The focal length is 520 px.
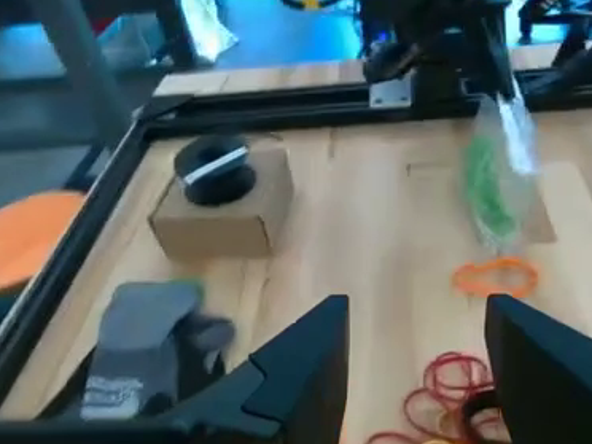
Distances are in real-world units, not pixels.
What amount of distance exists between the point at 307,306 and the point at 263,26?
2826 millimetres

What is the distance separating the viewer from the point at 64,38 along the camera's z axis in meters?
1.213

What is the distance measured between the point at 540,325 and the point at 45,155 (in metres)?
2.593

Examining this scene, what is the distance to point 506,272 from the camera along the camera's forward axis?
0.415 meters

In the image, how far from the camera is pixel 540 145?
20.97 inches

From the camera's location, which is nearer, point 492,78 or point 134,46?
point 492,78

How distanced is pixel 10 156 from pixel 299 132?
7.215 ft

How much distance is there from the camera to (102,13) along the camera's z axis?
1750 mm

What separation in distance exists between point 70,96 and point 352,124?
1.536m

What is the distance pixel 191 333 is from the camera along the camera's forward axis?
0.417 m

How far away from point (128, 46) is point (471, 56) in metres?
1.956

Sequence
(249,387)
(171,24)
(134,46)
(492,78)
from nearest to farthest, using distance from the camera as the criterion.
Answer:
(249,387)
(492,78)
(171,24)
(134,46)

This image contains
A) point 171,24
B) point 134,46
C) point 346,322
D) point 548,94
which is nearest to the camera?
point 346,322

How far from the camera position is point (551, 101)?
1.877ft

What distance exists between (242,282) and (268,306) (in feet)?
0.131

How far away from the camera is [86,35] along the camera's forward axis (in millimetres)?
1222

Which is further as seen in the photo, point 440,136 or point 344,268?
point 440,136

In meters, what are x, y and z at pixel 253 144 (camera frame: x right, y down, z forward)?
(-0.048, -0.093, 0.637)

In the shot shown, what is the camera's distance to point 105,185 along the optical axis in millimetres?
601

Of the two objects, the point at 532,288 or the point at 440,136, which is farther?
the point at 440,136

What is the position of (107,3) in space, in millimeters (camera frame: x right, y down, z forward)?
(-580, -682, 1729)

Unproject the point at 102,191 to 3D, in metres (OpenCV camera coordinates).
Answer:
(-0.204, -0.032, 0.592)

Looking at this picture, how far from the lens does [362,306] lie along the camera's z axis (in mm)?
422
